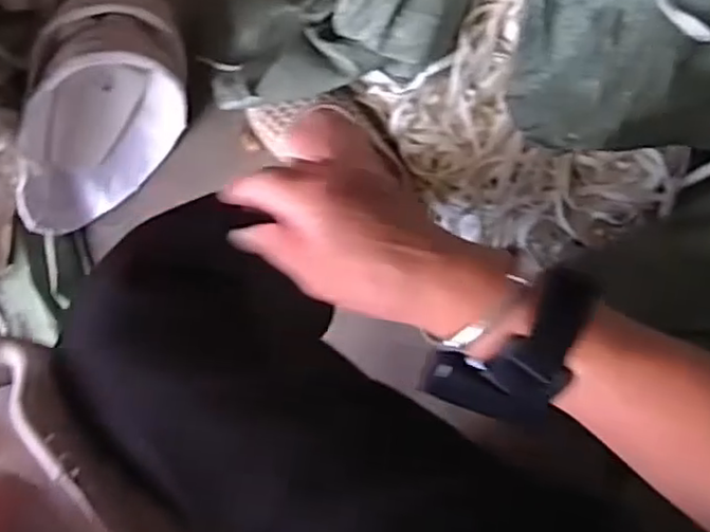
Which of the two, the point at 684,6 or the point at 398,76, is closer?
the point at 684,6

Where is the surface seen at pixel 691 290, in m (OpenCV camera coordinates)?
(0.353, 0.027, 0.780)

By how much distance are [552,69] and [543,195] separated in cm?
18.1

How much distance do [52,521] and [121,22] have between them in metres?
0.54

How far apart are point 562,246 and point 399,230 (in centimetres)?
43.1

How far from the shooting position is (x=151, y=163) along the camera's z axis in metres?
0.80

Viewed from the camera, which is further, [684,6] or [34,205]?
[34,205]

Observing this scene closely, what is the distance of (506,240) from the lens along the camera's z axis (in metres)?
0.71

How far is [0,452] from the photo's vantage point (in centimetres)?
34.0

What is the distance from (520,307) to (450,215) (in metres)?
0.39

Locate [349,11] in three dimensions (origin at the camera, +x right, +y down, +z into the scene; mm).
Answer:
(-8, -242, 681)

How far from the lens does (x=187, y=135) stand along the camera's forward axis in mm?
786

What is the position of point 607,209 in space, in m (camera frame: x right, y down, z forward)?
(0.240, -0.053, 0.702)

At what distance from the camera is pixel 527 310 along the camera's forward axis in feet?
1.08

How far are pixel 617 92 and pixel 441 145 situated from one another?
0.775 ft

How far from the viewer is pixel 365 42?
0.70 metres

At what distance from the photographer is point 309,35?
73.3cm

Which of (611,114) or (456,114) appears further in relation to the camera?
(456,114)

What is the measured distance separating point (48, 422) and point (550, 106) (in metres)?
0.41

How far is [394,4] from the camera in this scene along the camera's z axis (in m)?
0.68

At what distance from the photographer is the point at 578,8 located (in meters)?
0.53
